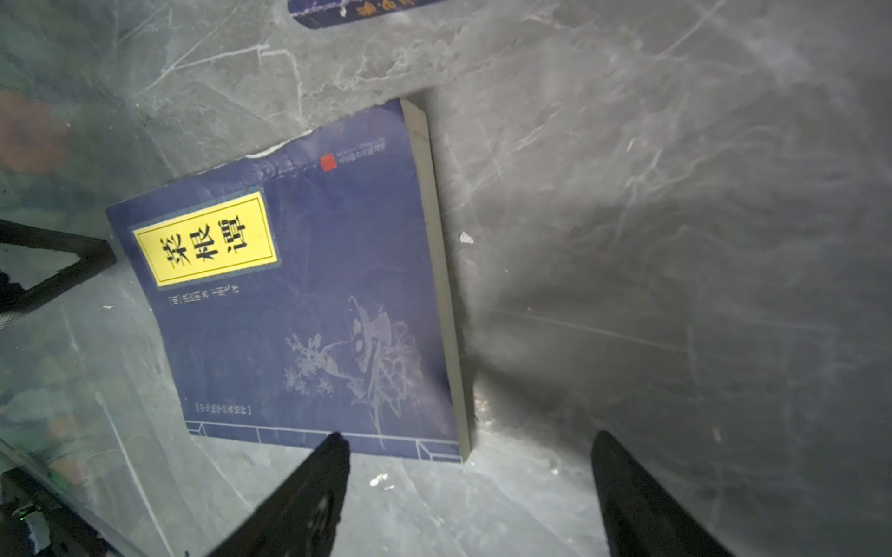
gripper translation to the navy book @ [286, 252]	left 3.3 in / up 1.1 in / forward 2.9 in
